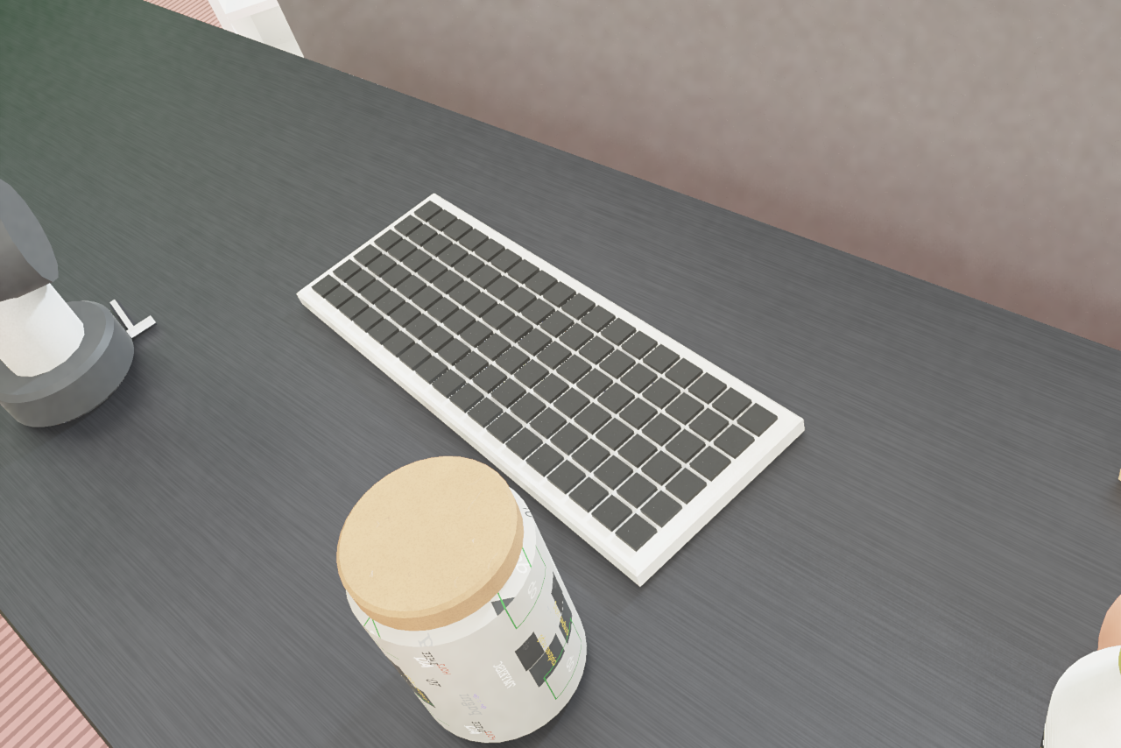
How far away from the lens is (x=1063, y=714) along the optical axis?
1.098 feet

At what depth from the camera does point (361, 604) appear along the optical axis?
443 millimetres

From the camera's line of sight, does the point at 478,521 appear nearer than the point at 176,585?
Yes

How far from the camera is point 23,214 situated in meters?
0.713

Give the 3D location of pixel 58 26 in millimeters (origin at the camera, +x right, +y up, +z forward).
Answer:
(-574, 397, 1220)

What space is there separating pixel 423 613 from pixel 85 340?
447 millimetres

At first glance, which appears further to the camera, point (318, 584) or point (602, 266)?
point (602, 266)

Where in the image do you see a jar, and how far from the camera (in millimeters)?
(463, 597), 432 millimeters

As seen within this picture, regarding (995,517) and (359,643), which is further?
(359,643)

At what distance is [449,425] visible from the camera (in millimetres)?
659

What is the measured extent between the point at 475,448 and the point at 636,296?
150 mm

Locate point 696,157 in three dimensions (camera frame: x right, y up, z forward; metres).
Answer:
(0.150, 0.239, 1.179)

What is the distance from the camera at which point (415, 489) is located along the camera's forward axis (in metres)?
0.474

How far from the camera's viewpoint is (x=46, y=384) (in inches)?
28.93

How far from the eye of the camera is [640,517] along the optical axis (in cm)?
56.6

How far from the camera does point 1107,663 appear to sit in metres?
0.323

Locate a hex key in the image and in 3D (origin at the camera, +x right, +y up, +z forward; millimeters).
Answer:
[130,322], at (-324, 39, 805)

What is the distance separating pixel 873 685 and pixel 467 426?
274mm

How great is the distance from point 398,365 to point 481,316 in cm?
6.3
